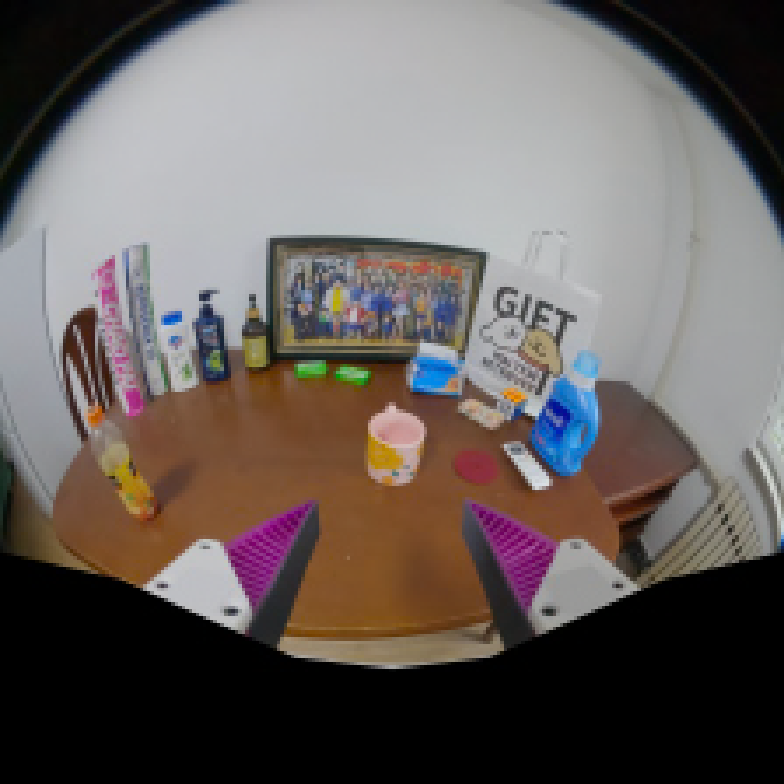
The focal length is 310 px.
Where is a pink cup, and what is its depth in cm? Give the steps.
Pixel: (386, 428)
Endpoints: (397, 411), (397, 484)
Size in pixels = 484 - 411 = 73 px
Real size: about 12.9 cm
Depth = focal length * real size / size in pixels = 310 * 12.9 / 73 = 54.8 cm
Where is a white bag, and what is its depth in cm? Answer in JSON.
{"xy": [530, 327], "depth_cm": 66.6}
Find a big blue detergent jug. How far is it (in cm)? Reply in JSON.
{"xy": [565, 432], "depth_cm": 54.3}
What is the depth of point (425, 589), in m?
0.349
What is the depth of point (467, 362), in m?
0.838
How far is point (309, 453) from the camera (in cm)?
55.5
